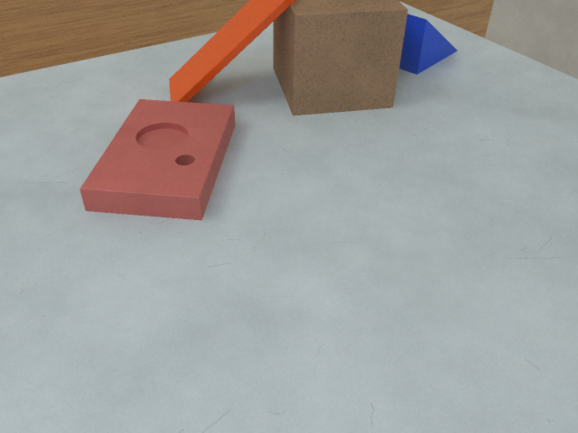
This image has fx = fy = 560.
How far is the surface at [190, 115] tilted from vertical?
90 deg

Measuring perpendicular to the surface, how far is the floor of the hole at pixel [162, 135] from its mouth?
4 mm

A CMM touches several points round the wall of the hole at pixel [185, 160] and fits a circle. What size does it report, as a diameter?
11 mm

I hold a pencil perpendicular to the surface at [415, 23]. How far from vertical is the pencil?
90 deg

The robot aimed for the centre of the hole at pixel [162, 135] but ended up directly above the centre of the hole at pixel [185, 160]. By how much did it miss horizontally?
31 mm

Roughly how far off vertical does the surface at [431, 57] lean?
0 deg

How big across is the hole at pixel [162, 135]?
31 mm

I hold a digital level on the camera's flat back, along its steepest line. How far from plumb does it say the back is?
39 deg

